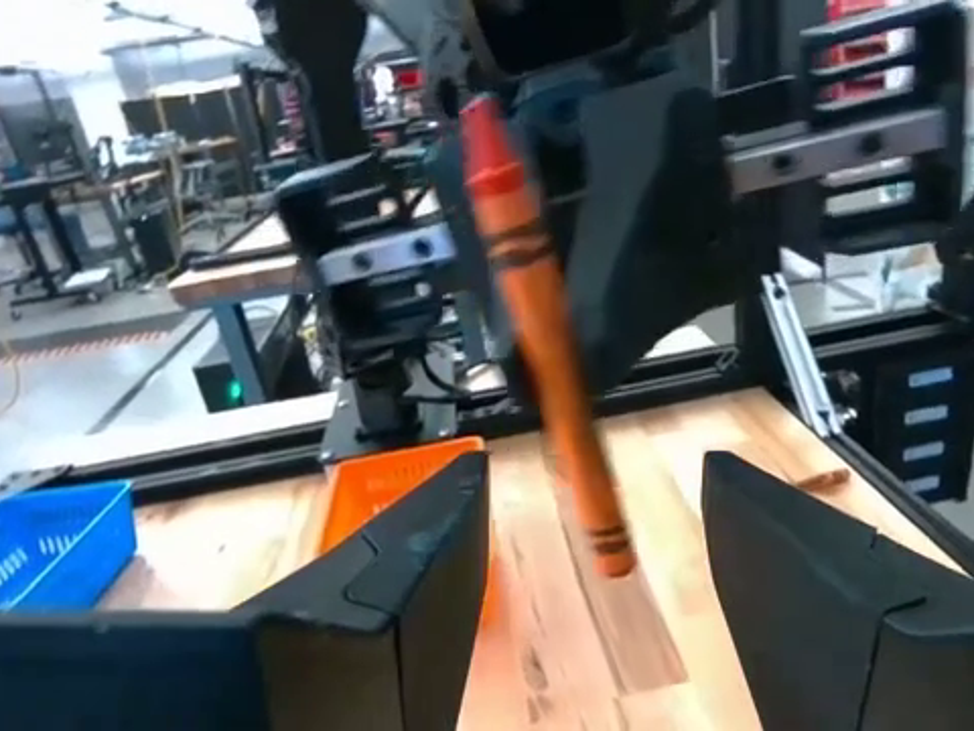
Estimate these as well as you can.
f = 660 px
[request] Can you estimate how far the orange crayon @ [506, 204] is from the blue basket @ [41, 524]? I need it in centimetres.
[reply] 60.8 centimetres
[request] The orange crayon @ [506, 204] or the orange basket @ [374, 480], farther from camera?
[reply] The orange basket
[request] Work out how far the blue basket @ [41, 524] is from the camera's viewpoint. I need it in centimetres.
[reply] 53.2 centimetres
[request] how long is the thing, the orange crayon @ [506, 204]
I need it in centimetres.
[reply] 9.2 centimetres
